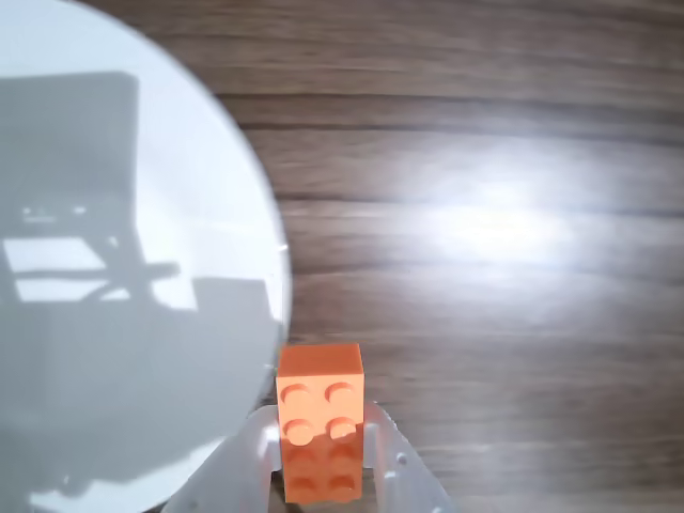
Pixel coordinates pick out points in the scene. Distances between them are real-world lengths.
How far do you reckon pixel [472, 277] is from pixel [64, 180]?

From pixel [472, 277] to pixel [64, 180] it is 15.5 centimetres.

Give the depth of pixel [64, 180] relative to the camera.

The depth of pixel [64, 180] is 13.1 centimetres.

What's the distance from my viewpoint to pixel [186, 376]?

In camera coordinates, pixel [186, 376] has a depth of 14.0 centimetres.

